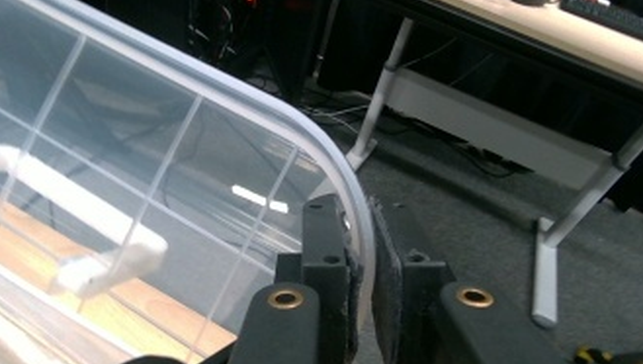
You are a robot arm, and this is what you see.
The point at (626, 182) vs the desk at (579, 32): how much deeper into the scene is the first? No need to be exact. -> It's 0.9m deeper.
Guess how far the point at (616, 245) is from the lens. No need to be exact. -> The depth is 1.6m.
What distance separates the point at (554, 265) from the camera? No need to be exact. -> Depth: 1.4m.
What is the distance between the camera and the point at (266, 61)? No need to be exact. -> Around 1.8m.
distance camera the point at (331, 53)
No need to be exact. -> Its depth is about 1.8m.
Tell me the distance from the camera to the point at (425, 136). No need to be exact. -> Estimated at 1.9m.
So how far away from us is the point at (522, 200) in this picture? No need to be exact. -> Approximately 1.7m.
